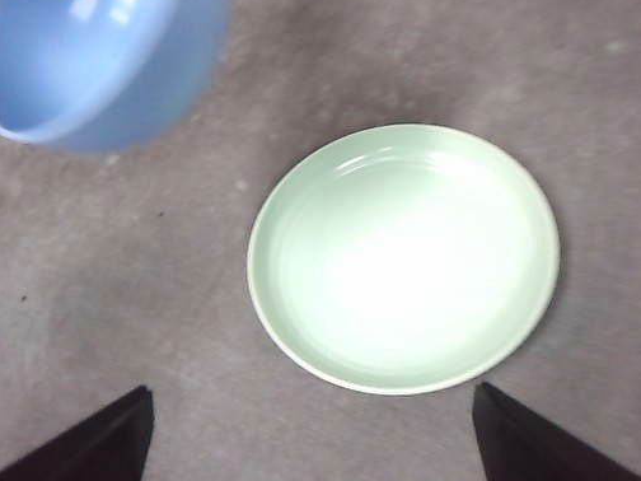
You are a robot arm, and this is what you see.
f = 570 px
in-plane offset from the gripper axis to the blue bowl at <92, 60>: Left by 12.1 cm, then up by 6.3 cm
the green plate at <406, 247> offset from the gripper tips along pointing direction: 27.4 cm
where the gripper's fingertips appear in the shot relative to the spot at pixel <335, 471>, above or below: Above
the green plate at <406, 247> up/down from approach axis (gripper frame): Down by 6.1 cm
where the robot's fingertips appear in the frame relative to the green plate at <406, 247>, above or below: Below
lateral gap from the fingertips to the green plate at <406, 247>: Right by 6.5 cm
